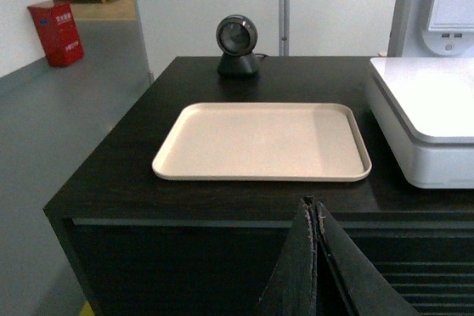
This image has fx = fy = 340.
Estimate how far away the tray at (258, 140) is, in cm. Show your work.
Actual span ≈ 30.0 cm
Edge pixels: (165, 140), (363, 142)
Span in the image = √((363 - 165)² + (142 - 140)²) = 198 px
Distance = focal length × actual span / span in the image = 340 × 30.0 / 198 = 51.5 cm
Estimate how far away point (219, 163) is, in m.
0.487
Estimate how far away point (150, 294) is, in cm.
47.5
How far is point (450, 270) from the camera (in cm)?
43.7
